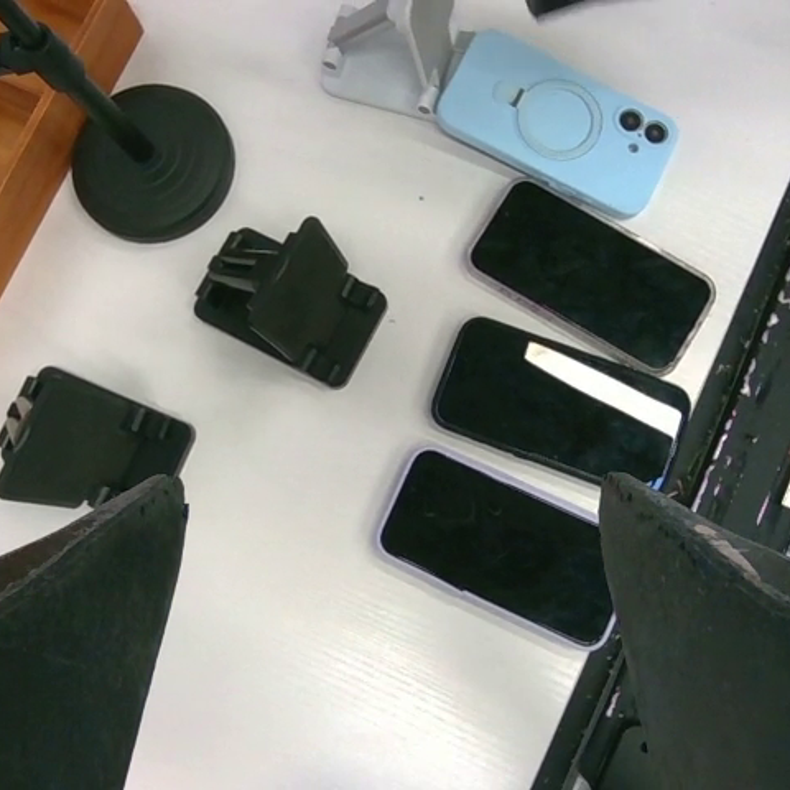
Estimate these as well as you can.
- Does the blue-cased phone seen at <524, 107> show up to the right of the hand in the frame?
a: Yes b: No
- a
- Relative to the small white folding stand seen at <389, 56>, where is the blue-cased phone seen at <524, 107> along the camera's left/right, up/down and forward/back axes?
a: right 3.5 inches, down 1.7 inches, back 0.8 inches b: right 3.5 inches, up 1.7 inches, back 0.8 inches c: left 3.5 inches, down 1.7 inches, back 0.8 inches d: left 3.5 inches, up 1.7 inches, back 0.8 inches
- a
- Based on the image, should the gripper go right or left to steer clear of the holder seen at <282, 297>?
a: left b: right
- b
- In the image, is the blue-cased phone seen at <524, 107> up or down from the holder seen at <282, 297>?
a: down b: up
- b
